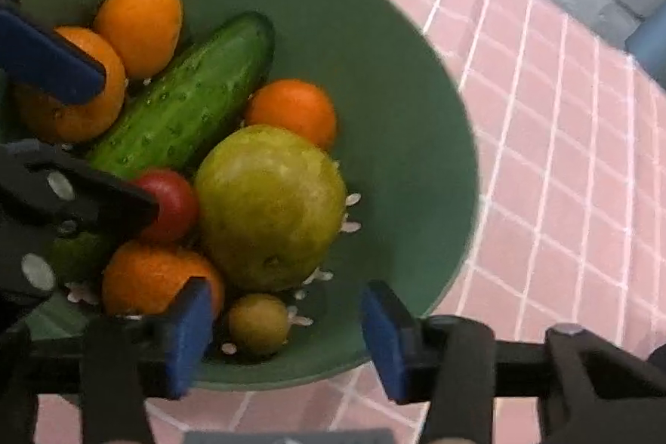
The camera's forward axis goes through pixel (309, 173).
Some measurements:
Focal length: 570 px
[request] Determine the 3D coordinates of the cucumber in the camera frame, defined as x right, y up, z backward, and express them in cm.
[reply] (-4.1, 2.2, -22.9)
